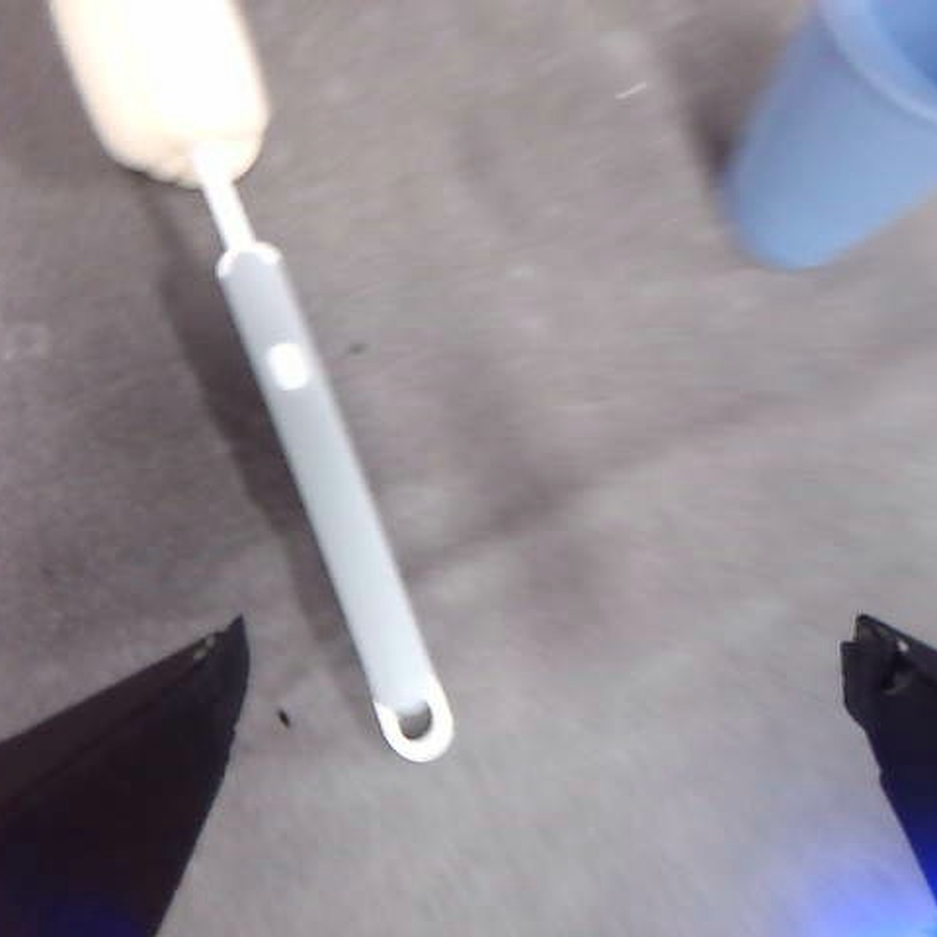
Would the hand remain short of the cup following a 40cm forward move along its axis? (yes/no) no
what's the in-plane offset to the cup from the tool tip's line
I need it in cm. 10.1cm to the right, then 8.3cm up
